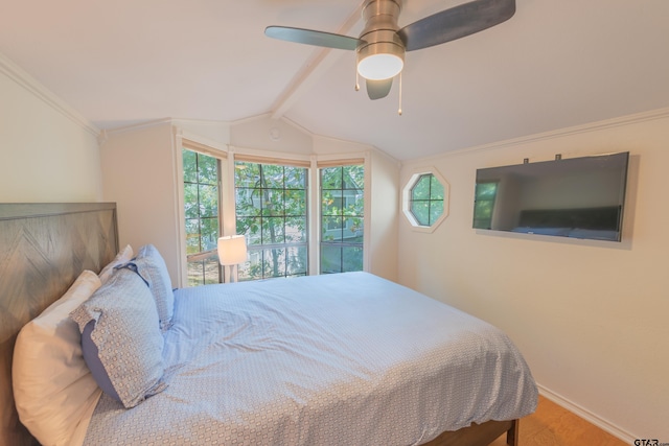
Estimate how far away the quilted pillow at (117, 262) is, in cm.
175.2
